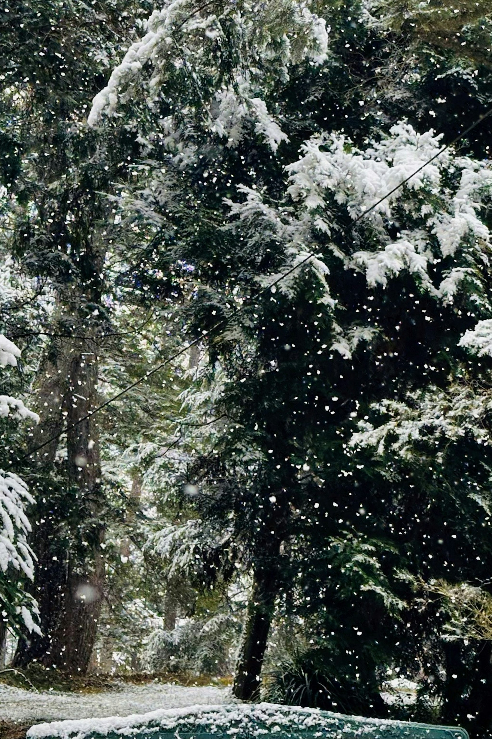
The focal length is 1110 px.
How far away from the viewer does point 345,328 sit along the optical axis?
11.3 m

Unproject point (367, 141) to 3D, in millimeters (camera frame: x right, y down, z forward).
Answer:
(1266, -2379, 11378)

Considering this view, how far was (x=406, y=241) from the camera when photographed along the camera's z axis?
34.2 ft

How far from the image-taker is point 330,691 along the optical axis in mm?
10680

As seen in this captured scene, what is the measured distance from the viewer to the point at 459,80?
39.2 feet

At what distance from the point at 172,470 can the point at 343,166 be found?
409 centimetres

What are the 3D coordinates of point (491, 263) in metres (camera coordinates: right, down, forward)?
(2.67, -1.15, 11.93)

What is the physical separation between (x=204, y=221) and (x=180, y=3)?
139 inches

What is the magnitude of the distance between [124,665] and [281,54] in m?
25.1

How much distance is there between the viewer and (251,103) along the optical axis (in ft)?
36.4

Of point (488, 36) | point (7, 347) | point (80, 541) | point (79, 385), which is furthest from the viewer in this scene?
point (79, 385)

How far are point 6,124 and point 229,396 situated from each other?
373 centimetres

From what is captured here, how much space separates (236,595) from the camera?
20.2 meters

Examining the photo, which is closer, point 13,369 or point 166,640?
point 13,369

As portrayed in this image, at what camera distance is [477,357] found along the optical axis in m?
11.0

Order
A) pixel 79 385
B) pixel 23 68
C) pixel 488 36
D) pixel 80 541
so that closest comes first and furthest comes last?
pixel 488 36, pixel 23 68, pixel 80 541, pixel 79 385

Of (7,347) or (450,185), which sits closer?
(7,347)

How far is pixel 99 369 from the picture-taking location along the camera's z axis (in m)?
20.8

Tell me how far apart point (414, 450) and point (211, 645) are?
924cm

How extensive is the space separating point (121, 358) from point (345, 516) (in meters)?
6.29

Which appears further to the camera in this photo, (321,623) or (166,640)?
(166,640)

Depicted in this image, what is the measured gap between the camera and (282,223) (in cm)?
1108

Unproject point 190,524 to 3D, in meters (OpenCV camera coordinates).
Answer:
(-0.62, 1.72, 12.45)
